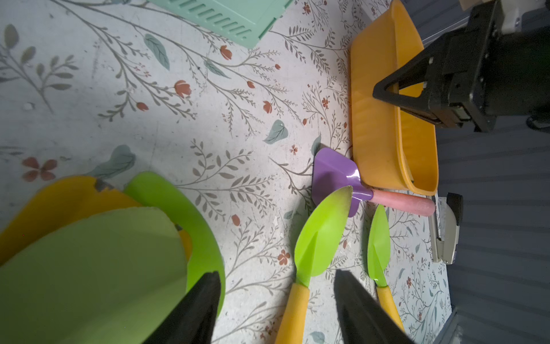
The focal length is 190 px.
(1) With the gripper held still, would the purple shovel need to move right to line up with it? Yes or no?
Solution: no
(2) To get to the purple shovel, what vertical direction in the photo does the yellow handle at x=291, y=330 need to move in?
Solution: up
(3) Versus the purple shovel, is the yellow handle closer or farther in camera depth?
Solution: closer
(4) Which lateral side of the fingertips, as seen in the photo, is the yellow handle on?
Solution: right
